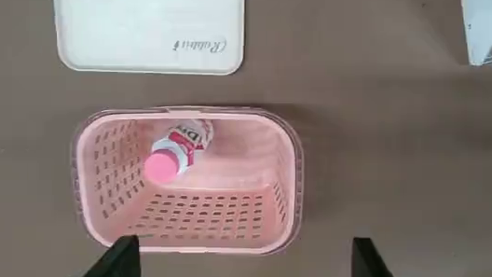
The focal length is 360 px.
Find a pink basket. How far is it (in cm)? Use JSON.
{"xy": [235, 203], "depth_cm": 62.0}
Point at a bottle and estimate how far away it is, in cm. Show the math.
Pixel: (175, 152)
Edges: (165, 135), (191, 164)
Apparent size = √((191 - 165)² + (164 - 135)²) = 39 px
Physical size ≈ 5.1 cm
Depth = focal length · physical size / apparent size = 360 · 5.1 / 39 = 47.1 cm
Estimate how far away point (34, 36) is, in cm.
60.0
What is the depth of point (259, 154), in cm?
63.4
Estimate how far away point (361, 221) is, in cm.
66.2
